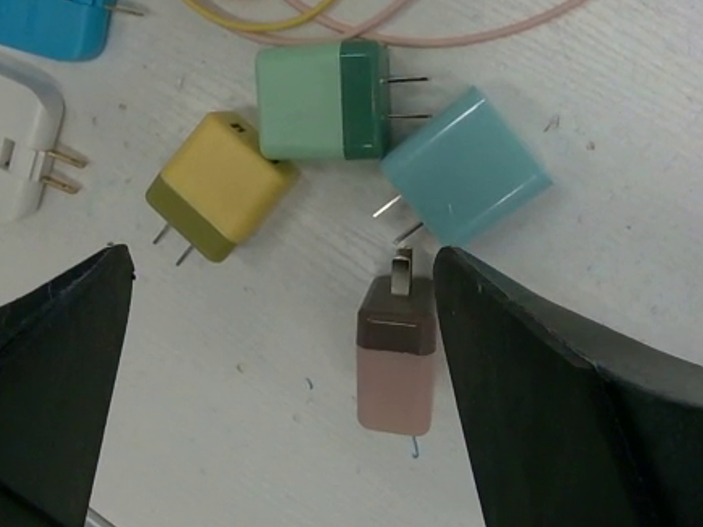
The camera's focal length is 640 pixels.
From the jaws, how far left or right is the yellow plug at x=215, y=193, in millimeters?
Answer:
left 25 mm
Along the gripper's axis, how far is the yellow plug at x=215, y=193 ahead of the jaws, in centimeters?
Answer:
6.7 cm
